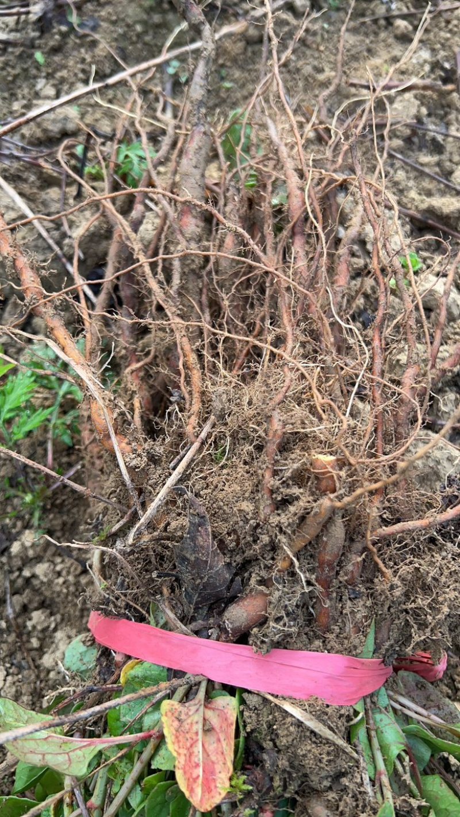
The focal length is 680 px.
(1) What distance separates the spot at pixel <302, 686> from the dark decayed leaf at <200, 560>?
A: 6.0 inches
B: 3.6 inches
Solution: B: 3.6 inches
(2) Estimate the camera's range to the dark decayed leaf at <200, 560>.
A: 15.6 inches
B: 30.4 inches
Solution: A: 15.6 inches
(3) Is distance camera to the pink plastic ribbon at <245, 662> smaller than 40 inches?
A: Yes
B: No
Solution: A: Yes
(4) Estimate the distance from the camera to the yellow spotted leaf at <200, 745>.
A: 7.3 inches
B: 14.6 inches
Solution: B: 14.6 inches
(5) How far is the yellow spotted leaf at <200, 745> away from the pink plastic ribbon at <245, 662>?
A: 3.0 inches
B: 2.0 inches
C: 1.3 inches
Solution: B: 2.0 inches
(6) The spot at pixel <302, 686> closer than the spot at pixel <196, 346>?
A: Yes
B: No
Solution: A: Yes
